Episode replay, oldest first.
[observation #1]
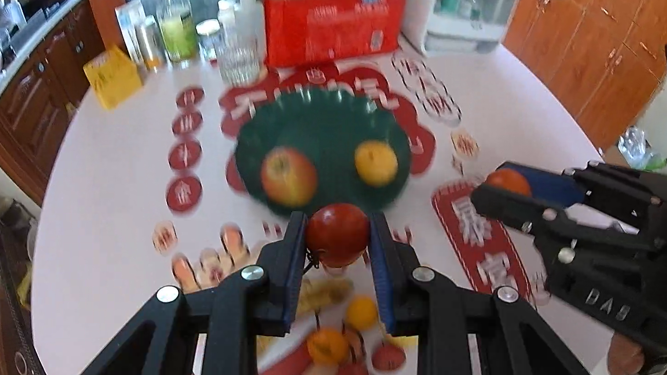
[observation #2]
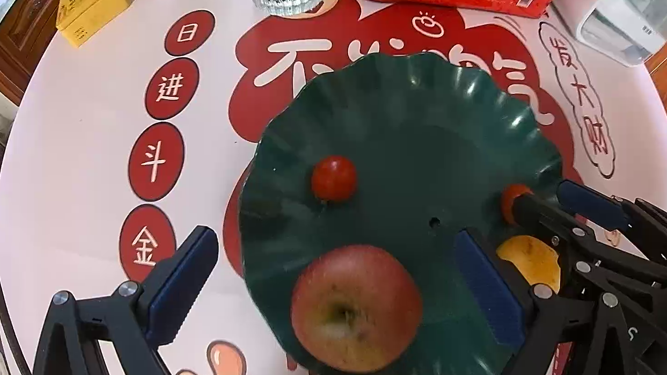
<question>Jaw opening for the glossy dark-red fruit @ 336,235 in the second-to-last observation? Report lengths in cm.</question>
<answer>2.7</answer>
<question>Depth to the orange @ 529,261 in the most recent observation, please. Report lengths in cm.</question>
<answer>12.4</answer>
